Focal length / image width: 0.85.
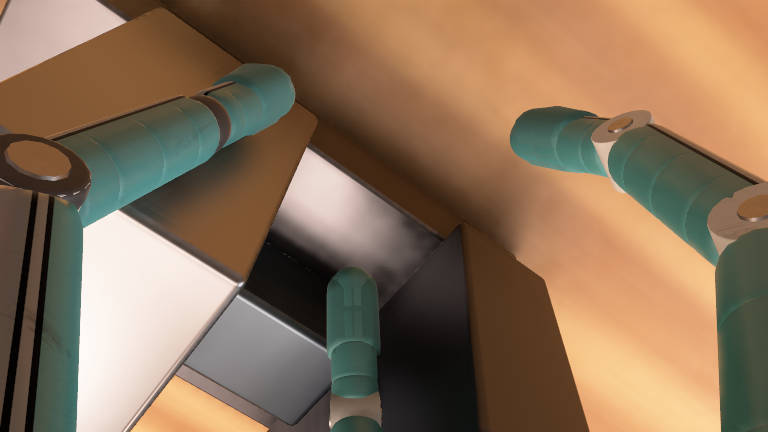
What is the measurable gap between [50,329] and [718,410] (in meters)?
0.31

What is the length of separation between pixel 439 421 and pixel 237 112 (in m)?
0.09

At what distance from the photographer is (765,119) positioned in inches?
9.37

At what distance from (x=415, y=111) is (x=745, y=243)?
0.552 ft

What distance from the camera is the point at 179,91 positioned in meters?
0.17

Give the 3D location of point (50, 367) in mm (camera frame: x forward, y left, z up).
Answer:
(66, 34, -15)

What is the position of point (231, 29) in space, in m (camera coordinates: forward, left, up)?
(0.234, 0.054, 0.067)

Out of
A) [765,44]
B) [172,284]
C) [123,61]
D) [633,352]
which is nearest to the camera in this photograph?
[172,284]

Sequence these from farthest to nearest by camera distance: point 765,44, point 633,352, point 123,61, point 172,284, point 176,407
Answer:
point 176,407 → point 633,352 → point 765,44 → point 123,61 → point 172,284

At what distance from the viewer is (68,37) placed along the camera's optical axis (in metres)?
0.21

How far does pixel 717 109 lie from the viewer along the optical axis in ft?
0.78

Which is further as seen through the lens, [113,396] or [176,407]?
[176,407]

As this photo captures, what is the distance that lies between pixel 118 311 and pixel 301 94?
131 millimetres

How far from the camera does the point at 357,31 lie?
0.23m

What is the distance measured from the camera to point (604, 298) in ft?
0.91

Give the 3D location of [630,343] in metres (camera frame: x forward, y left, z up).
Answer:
(0.286, -0.108, -0.056)

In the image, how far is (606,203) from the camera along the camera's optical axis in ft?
0.84

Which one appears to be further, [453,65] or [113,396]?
[453,65]

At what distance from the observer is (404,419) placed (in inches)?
6.94

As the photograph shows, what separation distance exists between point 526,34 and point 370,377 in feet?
0.43

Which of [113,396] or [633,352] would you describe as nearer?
[113,396]

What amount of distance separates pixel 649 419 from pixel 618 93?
0.525 ft

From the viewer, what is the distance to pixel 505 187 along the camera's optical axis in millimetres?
256
